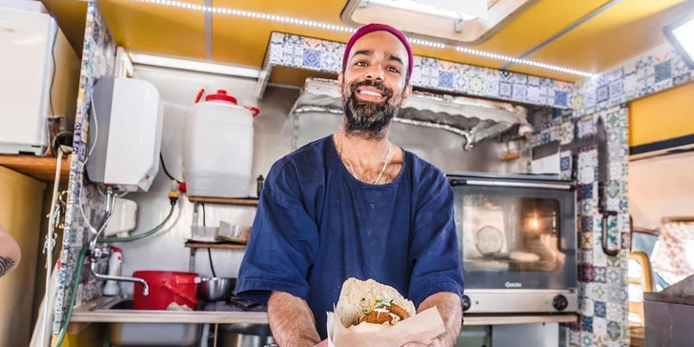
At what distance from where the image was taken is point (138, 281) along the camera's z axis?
7.22ft

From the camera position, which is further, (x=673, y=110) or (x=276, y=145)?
(x=276, y=145)

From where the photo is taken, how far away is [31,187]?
244 centimetres

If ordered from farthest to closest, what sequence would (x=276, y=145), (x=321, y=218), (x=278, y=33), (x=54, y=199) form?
(x=276, y=145) > (x=278, y=33) > (x=54, y=199) > (x=321, y=218)

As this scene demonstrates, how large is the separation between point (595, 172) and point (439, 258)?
1.79 m

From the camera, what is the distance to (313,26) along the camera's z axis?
2.25m

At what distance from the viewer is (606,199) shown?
8.65 ft

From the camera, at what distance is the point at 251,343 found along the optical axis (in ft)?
7.63

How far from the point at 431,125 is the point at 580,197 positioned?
1037 mm

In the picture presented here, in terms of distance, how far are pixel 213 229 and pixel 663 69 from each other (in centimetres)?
245

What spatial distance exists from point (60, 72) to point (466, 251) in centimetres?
220

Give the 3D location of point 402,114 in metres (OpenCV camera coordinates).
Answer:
(0.36, -0.38, 3.10)

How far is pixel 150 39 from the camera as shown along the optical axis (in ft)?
8.15

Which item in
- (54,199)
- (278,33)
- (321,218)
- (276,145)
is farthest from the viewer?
(276,145)

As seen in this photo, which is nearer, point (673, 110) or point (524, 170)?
point (673, 110)

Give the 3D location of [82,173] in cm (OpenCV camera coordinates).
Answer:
(-116, 0, 208)

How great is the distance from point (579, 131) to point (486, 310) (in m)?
1.21

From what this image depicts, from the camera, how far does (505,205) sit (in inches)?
107

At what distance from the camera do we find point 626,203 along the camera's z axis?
2.51m

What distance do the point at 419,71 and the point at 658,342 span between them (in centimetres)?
163

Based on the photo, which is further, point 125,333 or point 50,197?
point 50,197

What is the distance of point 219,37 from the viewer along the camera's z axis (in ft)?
7.94

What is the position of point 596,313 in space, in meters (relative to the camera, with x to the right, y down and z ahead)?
(1.38, 0.77, 2.62)
